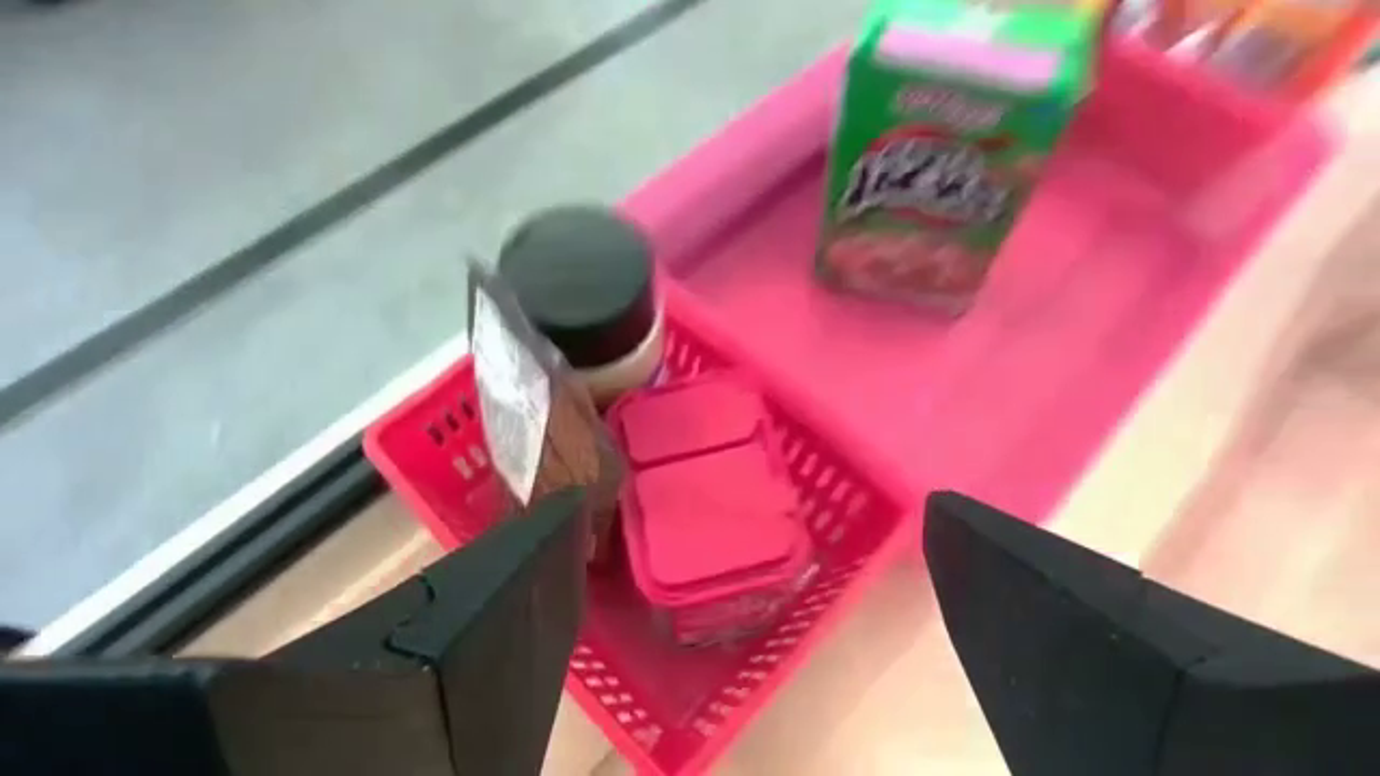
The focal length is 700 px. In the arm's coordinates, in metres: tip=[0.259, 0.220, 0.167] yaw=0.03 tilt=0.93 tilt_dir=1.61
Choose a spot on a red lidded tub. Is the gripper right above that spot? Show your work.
Red lidded tub: at (701, 507)
Where the gripper would land: (735, 679)
Gap right in the picture ≈ -0.010 m
Gap up in the picture ≈ 0.035 m
Picture right, in the arm's axes = (cos(yaw), sin(yaw)) = (cos(0.03), sin(0.03)) = (1.000, 0.030)
Picture up, in the arm's axes = (-sin(yaw), cos(yaw)) = (-0.030, 1.000)
Move = gap right × picture right + gap up × picture up = -0.010 × (1.000, 0.030) + 0.035 × (-0.030, 1.000) = (-0.011, 0.035) m
New position = tip + move = (0.259, 0.220) + (-0.011, 0.035) = (0.248, 0.255) m
Distance to move = √((-0.011)² + 0.035²) = 0.037 m
Lined up (within 0.02 m)? 0.037 ≥ 0.02, so no
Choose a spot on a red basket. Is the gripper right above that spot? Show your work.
Red basket: at (734, 626)
Where the gripper would land: (735, 679)
Gap right in the picture ≈ -0.001 m
Gap up in the picture ≈ 0.012 m
Picture right, in the arm's axes = (cos(yaw), sin(yaw)) = (cos(0.03), sin(0.03)) = (1.000, 0.030)
Picture up, in the arm's axes = (-sin(yaw), cos(yaw)) = (-0.030, 1.000)
Move = gap right × picture right + gap up × picture up = -0.001 × (1.000, 0.030) + 0.012 × (-0.030, 1.000) = (-0.001, 0.012) m
New position = tip + move = (0.259, 0.220) + (-0.001, 0.012) = (0.258, 0.232) m
Distance to move = √((-0.001)² + 0.012²) = 0.012 m
Lined up (within 0.02 m)? 0.012 < 0.02, so yes
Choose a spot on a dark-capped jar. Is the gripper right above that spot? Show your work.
Dark-capped jar: at (578, 276)
Where the gripper would land: (735, 679)
Gap right in the picture ≈ -0.043 m
Gap up in the picture ≈ 0.091 m
Picture right, in the arm's axes = (cos(yaw), sin(yaw)) = (cos(0.03), sin(0.03)) = (1.000, 0.030)
Picture up, in the arm's axes = (-sin(yaw), cos(yaw)) = (-0.030, 1.000)
Move = gap right × picture right + gap up × picture up = -0.043 × (1.000, 0.030) + 0.091 × (-0.030, 1.000) = (-0.046, 0.090) m
New position = tip + move = (0.259, 0.220) + (-0.046, 0.090) = (0.213, 0.310) m
Distance to move = √((-0.046)² + 0.090²) = 0.101 m
Lined up (within 0.02 m)? 0.101 ≥ 0.02, so no
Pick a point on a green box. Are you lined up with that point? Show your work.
Green box: at (949, 141)
Where the gripper would land: (735, 679)
Gap right in the picture ≈ 0.076 m
Gap up in the picture ≈ 0.159 m
Picture right, in the arm's axes = (cos(yaw), sin(yaw)) = (cos(0.03), sin(0.03)) = (1.000, 0.030)
Picture up, in the arm's axes = (-sin(yaw), cos(yaw)) = (-0.030, 1.000)
Move = gap right × picture right + gap up × picture up = 0.076 × (1.000, 0.030) + 0.159 × (-0.030, 1.000) = (0.071, 0.161) m
New position = tip + move = (0.259, 0.220) + (0.071, 0.161) = (0.330, 0.381) m
Distance to move = √(0.071² + 0.161²) = 0.176 m
Lined up (within 0.02 m)? 0.176 ≥ 0.02, so no
